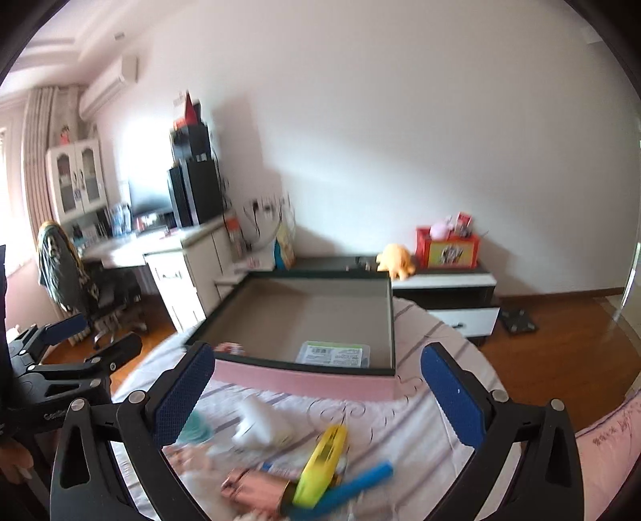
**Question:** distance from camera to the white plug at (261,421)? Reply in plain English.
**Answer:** The z-distance from the camera to the white plug at (261,421) is 207 mm.

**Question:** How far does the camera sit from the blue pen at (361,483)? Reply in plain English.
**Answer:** The blue pen at (361,483) has a depth from the camera of 154 mm.

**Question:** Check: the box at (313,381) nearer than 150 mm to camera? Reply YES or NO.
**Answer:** NO

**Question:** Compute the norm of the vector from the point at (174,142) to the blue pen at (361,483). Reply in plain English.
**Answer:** Measured point to point, the point at (174,142) and the blue pen at (361,483) are 1488 mm apart.

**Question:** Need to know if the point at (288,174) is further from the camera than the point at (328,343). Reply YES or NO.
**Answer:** YES

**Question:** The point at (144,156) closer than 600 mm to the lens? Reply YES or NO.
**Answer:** NO

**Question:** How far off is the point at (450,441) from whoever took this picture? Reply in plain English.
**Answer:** The distance between the lens and the point at (450,441) is 185 mm.

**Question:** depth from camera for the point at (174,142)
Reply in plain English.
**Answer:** The camera's distance to the point at (174,142) comes out to 1033 mm.

